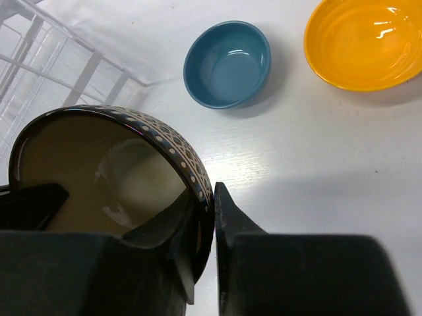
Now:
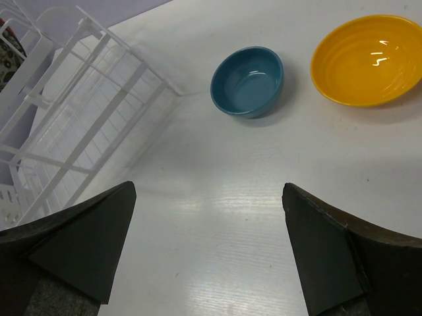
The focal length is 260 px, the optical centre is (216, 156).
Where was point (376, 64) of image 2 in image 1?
[380, 36]
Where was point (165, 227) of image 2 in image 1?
hidden
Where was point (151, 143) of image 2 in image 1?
hidden
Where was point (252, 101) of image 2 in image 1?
[235, 88]
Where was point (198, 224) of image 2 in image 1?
hidden
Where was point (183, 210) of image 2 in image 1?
hidden
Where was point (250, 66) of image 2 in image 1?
[229, 44]
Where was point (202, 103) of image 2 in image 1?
[175, 93]
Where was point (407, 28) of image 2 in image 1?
out of view
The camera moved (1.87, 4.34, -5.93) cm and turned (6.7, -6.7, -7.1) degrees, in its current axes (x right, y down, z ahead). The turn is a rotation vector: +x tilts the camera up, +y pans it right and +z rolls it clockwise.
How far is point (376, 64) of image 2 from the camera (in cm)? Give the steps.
In image 1: (380, 36)
Lens distortion: small
With the camera's turn undone = (380, 36) rotated by (-6.7, 6.7, 7.1) degrees = (430, 86)
Parallax in x = 430 - 376 = 54 px
Pixels from centre = 430 - 216 = 214 px
Depth = (focal length * move right - pixels from centre * move ahead) / parallax = (260 * 1.87 - 214 * (-5.93)) / 54 = (486.2 - (-1269.02)) / 54 = 1755.22 / 54 = 32.5 cm
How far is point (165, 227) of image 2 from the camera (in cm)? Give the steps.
In image 1: hidden, so can't triangulate
Depth ≈ 42.8 cm
